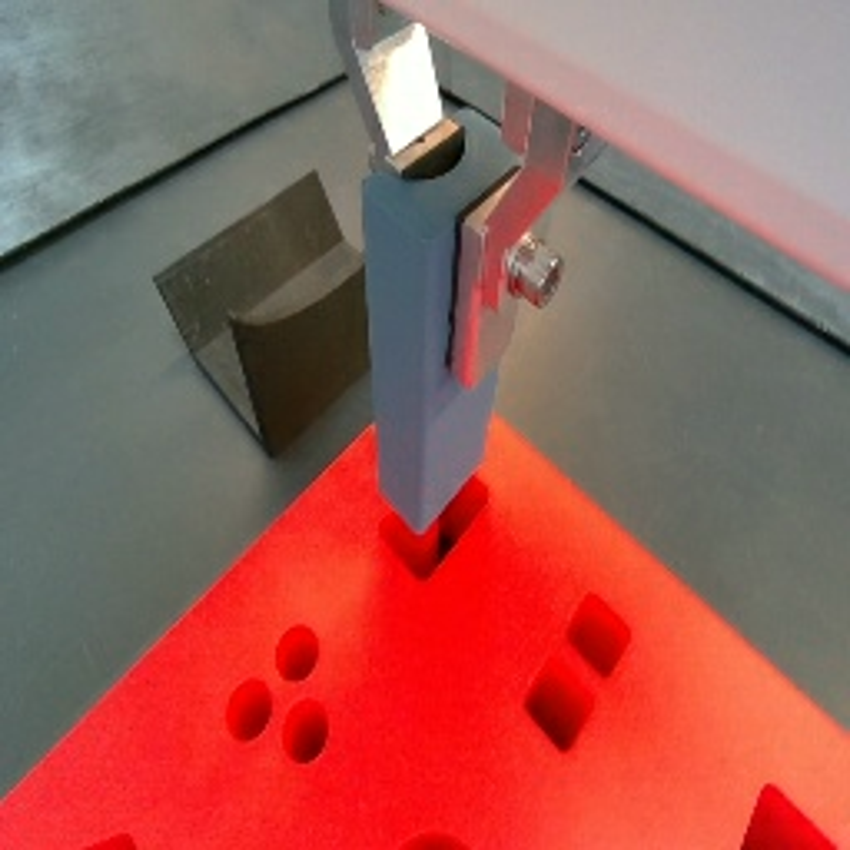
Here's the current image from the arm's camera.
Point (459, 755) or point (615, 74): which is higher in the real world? point (615, 74)
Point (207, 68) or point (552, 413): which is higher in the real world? point (207, 68)
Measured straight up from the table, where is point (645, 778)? 5cm
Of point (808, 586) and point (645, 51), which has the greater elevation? point (645, 51)
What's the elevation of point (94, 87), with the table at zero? 5cm
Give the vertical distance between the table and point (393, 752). 5cm
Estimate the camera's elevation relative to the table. 23cm
